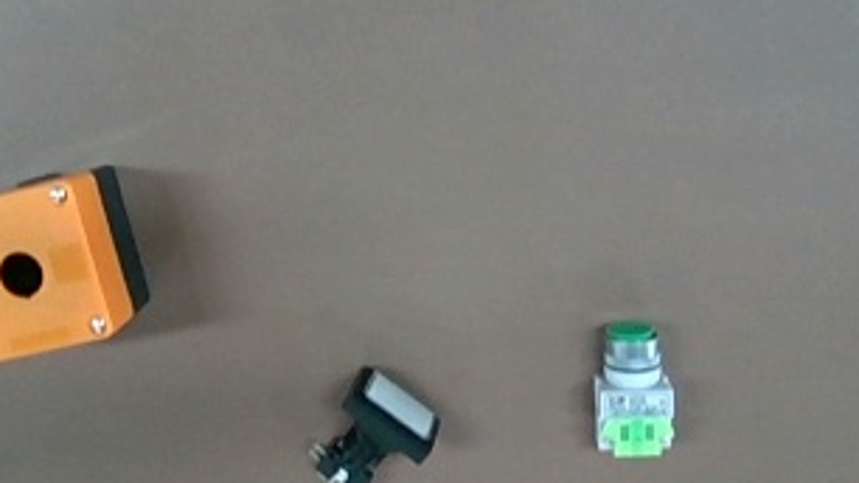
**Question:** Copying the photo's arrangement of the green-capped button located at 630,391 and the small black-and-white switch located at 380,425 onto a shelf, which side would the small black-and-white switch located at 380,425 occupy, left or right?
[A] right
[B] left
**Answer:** B

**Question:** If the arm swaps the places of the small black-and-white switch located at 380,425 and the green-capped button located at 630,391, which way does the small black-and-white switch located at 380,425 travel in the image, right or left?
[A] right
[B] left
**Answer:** A

